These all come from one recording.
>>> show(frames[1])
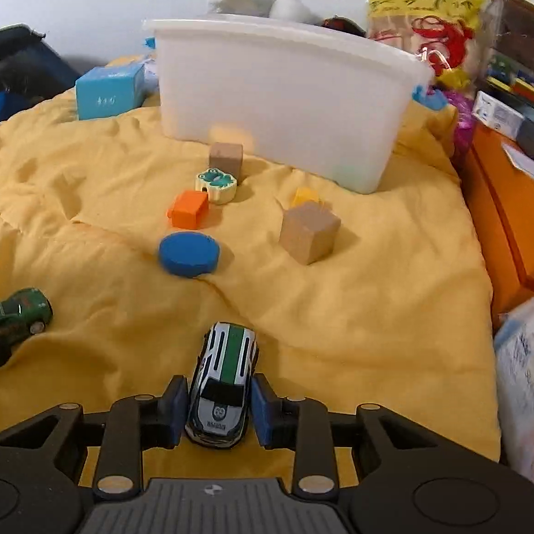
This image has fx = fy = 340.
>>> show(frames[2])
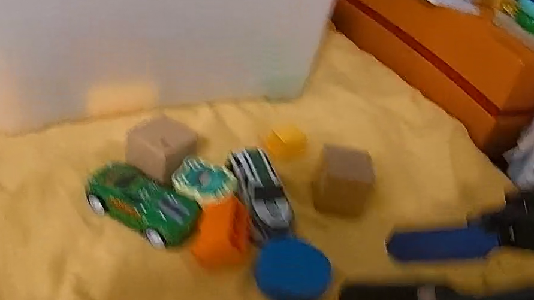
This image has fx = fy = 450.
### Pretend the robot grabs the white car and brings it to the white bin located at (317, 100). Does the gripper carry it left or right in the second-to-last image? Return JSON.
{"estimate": "right"}

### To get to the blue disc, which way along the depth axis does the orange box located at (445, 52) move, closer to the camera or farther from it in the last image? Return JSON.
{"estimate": "closer"}

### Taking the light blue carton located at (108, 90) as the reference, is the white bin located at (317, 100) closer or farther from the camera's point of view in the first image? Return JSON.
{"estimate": "closer"}

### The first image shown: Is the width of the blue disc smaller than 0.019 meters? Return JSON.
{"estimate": false}

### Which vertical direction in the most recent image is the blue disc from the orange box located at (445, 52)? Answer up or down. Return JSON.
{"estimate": "down"}

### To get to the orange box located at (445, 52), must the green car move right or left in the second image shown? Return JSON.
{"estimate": "right"}

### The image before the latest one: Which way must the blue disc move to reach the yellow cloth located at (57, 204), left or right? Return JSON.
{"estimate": "left"}

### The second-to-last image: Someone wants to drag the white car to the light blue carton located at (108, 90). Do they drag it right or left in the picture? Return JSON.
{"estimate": "left"}

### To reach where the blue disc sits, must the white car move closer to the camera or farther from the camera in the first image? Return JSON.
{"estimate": "farther"}

